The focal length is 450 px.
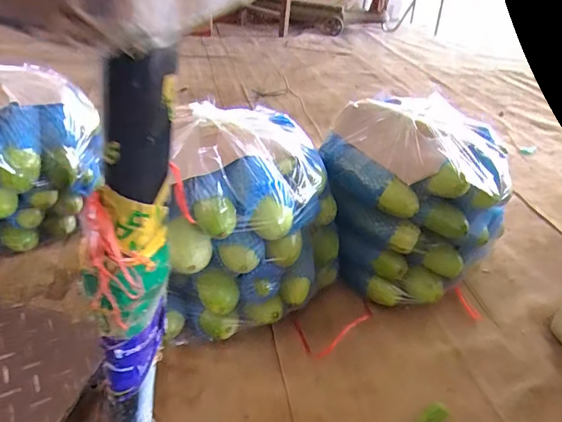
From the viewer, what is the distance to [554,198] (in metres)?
1.143

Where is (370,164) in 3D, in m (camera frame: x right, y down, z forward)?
(0.140, -0.072, 0.699)

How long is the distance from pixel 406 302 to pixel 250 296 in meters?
0.300

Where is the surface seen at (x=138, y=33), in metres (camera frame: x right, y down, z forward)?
(-0.047, -0.058, 0.146)

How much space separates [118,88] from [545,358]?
0.770 metres

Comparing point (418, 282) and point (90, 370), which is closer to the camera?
point (90, 370)

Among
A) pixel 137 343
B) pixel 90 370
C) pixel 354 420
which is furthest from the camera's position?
pixel 354 420

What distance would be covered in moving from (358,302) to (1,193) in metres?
0.612

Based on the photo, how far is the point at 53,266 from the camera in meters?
0.835

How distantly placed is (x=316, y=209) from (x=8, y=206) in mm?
515

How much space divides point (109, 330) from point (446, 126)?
0.631m

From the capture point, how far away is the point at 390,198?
692 mm

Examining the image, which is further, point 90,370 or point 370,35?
point 370,35

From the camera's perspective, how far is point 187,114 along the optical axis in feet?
2.245

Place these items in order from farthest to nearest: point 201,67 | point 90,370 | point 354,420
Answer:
point 201,67
point 354,420
point 90,370

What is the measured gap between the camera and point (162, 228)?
33.3cm

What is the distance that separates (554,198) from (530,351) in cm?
57.0

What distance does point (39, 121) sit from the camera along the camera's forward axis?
2.446 ft

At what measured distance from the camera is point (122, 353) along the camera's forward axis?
35.9cm

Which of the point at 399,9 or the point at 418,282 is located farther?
the point at 399,9

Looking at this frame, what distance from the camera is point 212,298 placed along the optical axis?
2.125 feet

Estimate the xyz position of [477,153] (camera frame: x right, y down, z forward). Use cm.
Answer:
(32.1, -9.4, 72.9)

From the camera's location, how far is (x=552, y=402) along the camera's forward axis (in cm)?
65.6
